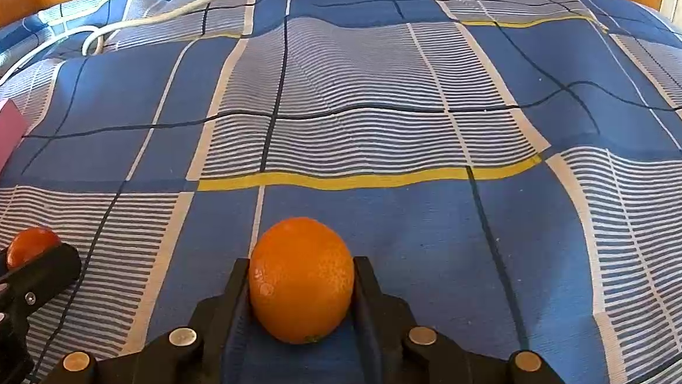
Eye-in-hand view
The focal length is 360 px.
**Is the orange near (300,261) less than 70 millimetres wide from edge to edge? Write 1 for yes and 0 for no.**
1

**Without touching the camera, which way should the red tomato near (34,240) be moved sideways so that it's centred horizontally in the frame?**
Right

**right or left: where does the orange near (300,261) have to go to get to the red tomato near (34,240)?**
Left

